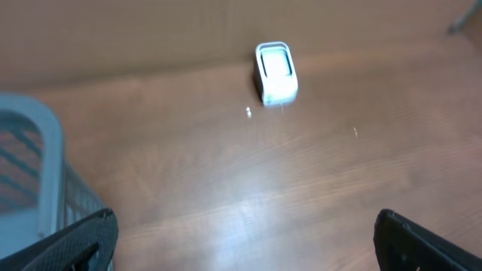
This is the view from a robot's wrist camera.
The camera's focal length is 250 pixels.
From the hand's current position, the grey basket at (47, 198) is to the left.
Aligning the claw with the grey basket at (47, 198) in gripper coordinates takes 171 millimetres to the left and 71 millimetres down.
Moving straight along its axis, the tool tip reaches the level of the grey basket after 96 millimetres.
